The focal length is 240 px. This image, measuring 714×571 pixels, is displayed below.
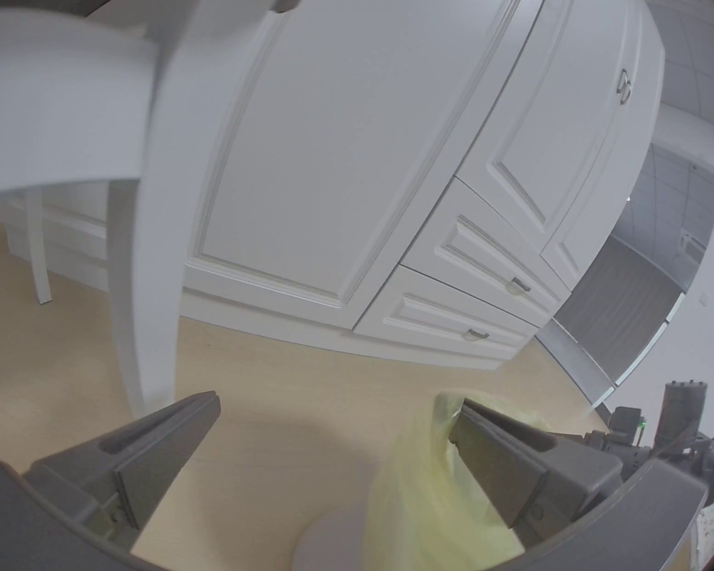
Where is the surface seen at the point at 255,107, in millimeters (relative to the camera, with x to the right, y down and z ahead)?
(-121, -224, 236)

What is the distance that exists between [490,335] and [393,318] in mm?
399

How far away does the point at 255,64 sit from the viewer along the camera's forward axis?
0.20 meters

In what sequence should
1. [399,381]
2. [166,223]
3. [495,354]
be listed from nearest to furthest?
[166,223]
[399,381]
[495,354]

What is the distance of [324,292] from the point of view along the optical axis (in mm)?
439

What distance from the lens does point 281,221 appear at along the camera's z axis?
1.102 feet

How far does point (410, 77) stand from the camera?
0.26 metres

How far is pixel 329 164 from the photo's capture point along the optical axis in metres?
0.31

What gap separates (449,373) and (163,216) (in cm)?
83.5

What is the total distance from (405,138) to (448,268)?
0.893 feet

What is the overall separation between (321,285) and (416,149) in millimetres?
273

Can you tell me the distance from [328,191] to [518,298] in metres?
0.63

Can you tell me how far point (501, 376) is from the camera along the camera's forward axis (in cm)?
93.7

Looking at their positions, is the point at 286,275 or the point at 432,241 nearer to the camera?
the point at 286,275

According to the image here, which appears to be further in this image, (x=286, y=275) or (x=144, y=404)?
(x=286, y=275)

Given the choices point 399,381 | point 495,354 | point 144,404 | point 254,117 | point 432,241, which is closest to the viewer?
point 144,404

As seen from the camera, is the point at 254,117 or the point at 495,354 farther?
the point at 495,354

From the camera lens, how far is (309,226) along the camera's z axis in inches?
13.92

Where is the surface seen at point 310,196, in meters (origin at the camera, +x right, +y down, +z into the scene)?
(-0.065, -0.129, 0.327)

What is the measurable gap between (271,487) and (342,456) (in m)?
0.13

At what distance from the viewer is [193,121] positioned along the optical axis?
0.165 ft

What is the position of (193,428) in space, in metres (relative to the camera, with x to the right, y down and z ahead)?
(-0.053, 0.049, 0.061)

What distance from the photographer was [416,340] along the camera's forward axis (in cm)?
60.0
